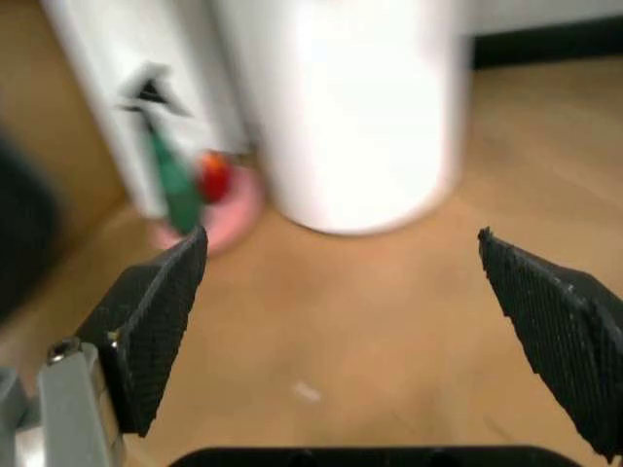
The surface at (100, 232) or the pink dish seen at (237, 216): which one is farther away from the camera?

The surface at (100, 232) is the more distant one.

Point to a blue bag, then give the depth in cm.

This photo doesn't show any blue bag.

